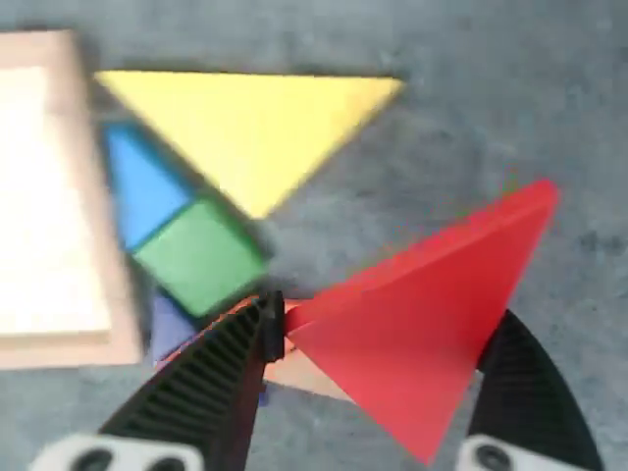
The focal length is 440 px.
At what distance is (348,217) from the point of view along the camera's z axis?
16.1 cm

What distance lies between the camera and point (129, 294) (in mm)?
164

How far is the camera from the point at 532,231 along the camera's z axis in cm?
9.9

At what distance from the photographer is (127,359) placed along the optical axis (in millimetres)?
173

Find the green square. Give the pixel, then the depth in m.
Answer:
(201,257), 0.160 m

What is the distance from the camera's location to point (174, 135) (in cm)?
14.9

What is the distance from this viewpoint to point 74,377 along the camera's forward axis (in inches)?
7.40

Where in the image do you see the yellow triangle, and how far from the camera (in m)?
[250, 132], 0.149 m

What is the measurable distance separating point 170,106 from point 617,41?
0.14m

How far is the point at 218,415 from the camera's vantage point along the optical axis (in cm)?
8.3

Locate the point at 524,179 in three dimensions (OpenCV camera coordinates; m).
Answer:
(0.074, -0.018, 0.154)

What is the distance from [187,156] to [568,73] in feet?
0.42

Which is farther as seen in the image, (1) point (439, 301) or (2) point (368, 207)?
(2) point (368, 207)

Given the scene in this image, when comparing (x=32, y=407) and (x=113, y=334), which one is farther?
(x=32, y=407)

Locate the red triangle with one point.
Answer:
(422, 335)

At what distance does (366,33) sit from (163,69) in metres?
0.07

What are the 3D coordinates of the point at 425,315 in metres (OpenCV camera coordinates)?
(0.029, 0.021, 0.109)

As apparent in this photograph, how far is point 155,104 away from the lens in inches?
5.75

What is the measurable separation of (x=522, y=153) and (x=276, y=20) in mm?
92

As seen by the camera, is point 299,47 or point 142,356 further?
point 142,356
